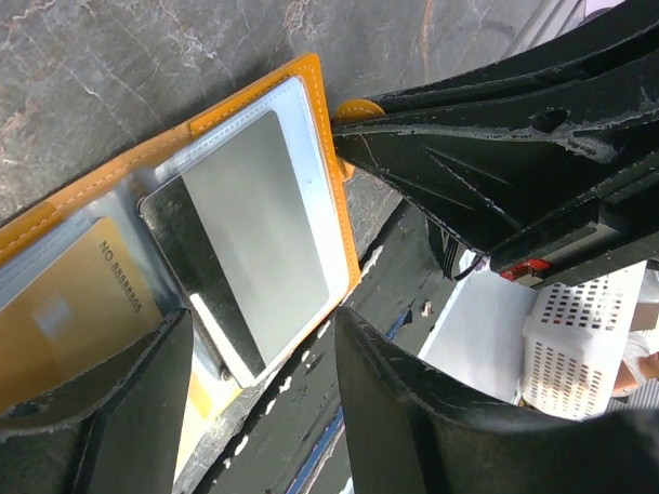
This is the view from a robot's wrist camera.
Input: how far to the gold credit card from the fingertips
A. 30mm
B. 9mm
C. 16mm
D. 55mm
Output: D. 55mm
